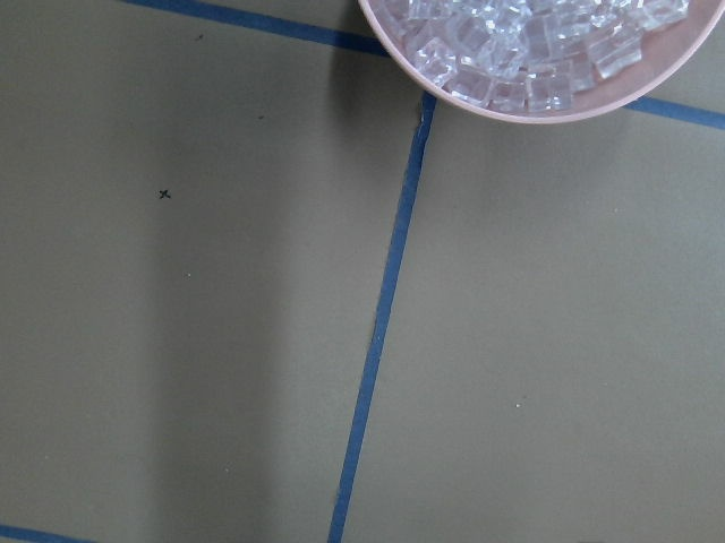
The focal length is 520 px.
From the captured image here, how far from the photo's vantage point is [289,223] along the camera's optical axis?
0.369 metres

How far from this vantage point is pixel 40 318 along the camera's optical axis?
0.376m

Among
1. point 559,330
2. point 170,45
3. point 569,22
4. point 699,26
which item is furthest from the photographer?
point 559,330

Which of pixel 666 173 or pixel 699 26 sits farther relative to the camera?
pixel 666 173

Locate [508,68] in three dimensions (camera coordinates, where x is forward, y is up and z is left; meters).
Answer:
(0.302, 0.116, -0.083)

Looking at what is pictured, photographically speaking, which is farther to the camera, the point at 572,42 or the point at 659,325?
the point at 659,325

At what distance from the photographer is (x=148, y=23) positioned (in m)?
0.349

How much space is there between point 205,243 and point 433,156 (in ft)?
0.561

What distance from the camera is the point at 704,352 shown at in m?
0.385

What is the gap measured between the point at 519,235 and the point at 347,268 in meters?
0.124

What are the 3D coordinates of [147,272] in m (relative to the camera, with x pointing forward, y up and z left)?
(0.373, -0.002, 0.154)

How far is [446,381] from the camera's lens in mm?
386

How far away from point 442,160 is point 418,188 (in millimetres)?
25

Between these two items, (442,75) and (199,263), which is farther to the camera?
(199,263)

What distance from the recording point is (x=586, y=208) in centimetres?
36.9

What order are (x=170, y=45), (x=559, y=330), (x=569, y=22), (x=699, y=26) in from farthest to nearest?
(x=559, y=330), (x=170, y=45), (x=569, y=22), (x=699, y=26)

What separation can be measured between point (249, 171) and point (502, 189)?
17.7 cm

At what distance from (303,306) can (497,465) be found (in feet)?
0.624

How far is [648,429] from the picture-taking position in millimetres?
393

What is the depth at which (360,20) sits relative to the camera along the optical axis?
351 millimetres

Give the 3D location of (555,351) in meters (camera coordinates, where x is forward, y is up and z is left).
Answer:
(0.384, -0.060, -0.140)

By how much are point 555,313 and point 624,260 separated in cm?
6.2

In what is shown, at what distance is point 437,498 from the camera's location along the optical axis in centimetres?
39.8
